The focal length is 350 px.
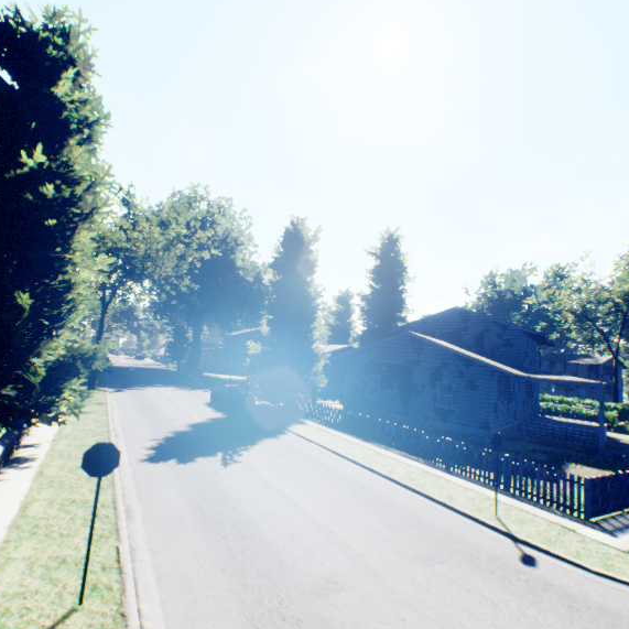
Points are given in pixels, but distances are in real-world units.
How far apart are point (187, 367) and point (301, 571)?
57.3 metres

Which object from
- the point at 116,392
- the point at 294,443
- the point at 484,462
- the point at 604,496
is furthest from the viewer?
the point at 116,392

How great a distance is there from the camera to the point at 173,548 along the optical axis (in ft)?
22.8

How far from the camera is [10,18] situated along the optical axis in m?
11.8

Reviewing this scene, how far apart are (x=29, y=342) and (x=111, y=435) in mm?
5764

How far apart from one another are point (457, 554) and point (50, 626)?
303 inches

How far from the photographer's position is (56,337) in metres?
11.1

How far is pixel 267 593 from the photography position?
232 inches

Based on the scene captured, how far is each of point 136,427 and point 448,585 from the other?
15.0m

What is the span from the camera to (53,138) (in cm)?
1266

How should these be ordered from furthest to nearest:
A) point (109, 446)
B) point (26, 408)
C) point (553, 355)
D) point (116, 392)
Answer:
point (553, 355)
point (116, 392)
point (26, 408)
point (109, 446)

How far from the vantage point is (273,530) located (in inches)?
319

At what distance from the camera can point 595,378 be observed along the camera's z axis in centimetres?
6746

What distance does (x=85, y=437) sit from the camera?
44.9ft

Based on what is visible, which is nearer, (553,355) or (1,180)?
(1,180)

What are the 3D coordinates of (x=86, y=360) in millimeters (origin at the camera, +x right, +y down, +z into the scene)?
(-8798, 1803, 13248)

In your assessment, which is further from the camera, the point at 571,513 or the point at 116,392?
the point at 116,392

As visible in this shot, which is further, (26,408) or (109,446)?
(26,408)

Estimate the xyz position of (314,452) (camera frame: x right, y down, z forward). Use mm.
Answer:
(-21, 6198, 15672)

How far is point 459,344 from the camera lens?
105 ft

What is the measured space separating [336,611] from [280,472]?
6.95 m

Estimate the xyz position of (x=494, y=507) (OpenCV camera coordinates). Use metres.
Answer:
(5.49, 5.94, 10.89)

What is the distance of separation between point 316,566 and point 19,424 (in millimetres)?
11002
